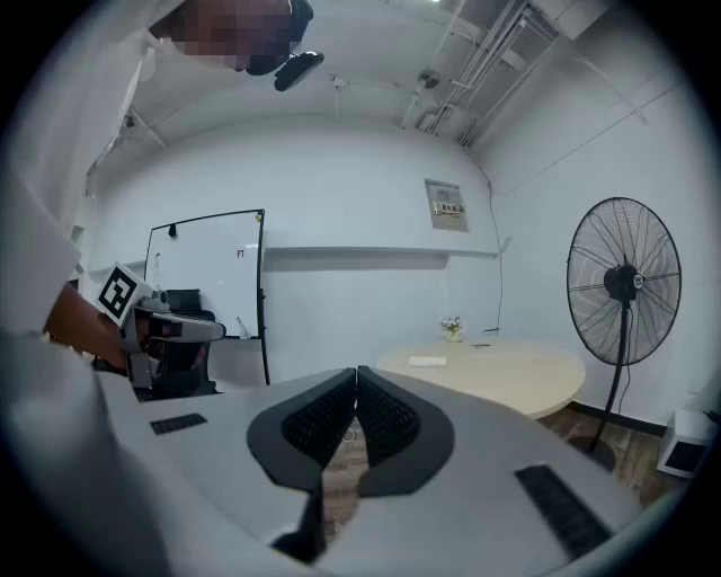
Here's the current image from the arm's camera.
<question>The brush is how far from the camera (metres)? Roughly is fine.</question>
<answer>No brush in view, so I can't say.</answer>
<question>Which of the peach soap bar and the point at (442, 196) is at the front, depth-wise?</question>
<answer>The camera can't see the peach soap bar from here.</answer>
<question>Estimate the distance from the camera to the point at (313, 320). I need it in metres. Roughly is fine.</question>
<answer>1.4 metres or so.</answer>
<question>is there a little plant here</question>
<answer>yes</answer>
